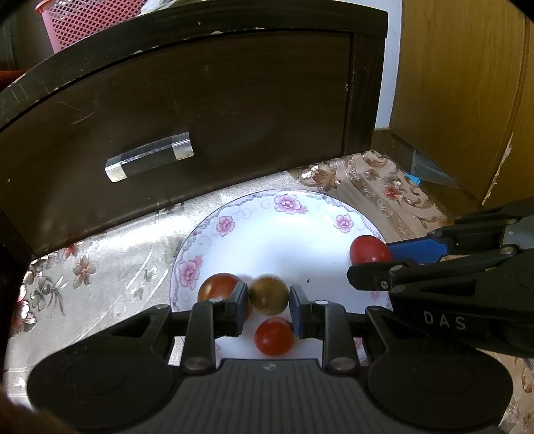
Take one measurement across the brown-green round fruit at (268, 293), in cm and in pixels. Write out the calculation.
Actual size ≈ 2.4 cm
Endpoints: (268, 275), (268, 314)
Size in pixels = 314 - 275 = 39 px
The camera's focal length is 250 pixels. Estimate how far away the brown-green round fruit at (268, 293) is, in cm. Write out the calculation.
Depth = focal length × actual size / size in pixels = 250 × 2.4 / 39 = 15.4 cm
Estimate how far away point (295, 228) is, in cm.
23.7
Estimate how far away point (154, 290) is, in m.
0.216
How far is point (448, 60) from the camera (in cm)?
41.2
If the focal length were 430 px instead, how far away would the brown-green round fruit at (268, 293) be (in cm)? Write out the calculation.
Depth = focal length × actual size / size in pixels = 430 × 2.4 / 39 = 26.5 cm
